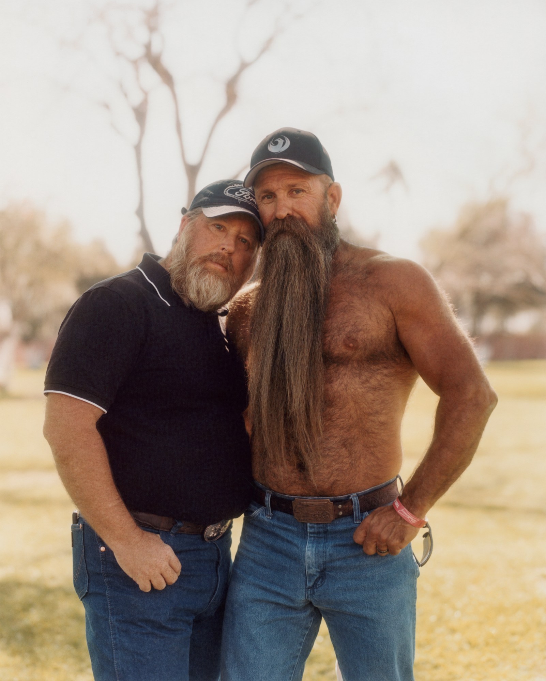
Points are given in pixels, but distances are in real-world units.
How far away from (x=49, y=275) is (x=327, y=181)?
28.0 m

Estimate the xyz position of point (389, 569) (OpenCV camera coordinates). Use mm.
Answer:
(502, 989, 2666)

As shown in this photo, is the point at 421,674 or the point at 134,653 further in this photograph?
the point at 421,674

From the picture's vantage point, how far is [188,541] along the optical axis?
2.61 meters

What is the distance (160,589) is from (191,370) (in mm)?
885

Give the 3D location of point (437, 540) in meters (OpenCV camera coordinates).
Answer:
(2.03, 2.47, 7.62)

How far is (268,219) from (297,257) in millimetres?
316

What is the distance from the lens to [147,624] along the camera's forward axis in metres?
2.49

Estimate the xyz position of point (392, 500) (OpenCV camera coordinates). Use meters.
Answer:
(0.54, 0.72, 2.79)

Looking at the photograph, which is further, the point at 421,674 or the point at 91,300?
the point at 421,674

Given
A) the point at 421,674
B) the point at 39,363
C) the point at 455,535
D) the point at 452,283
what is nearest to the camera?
the point at 421,674

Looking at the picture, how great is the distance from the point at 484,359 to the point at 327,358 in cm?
123

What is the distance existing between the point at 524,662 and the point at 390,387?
3002 mm

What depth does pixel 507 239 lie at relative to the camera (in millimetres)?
31547

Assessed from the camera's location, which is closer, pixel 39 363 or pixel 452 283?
pixel 452 283

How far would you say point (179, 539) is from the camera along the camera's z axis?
2.58 m

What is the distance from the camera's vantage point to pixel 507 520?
8.62m

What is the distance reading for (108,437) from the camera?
8.32 feet

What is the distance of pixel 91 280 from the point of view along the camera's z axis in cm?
3388

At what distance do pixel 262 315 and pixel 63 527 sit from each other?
6270mm

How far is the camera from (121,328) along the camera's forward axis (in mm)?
2434

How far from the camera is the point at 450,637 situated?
4875 mm

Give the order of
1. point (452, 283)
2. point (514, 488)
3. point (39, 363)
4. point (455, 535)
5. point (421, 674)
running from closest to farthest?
point (421, 674)
point (455, 535)
point (514, 488)
point (452, 283)
point (39, 363)
